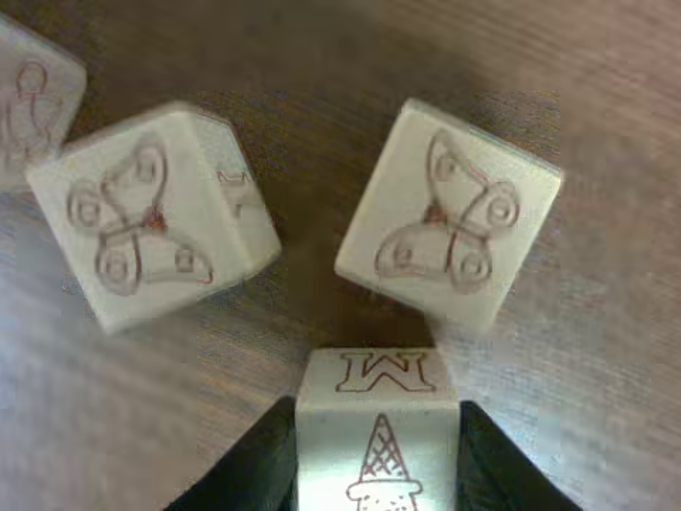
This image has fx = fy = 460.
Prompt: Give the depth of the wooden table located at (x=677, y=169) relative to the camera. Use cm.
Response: 10 centimetres

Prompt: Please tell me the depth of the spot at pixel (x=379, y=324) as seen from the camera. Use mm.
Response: 114 millimetres

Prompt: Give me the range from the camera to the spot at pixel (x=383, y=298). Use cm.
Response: 11 centimetres

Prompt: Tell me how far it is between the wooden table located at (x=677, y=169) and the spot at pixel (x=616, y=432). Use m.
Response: 0.07 metres

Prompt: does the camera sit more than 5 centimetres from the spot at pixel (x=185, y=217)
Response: yes

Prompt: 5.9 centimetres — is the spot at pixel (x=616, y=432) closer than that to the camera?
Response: no

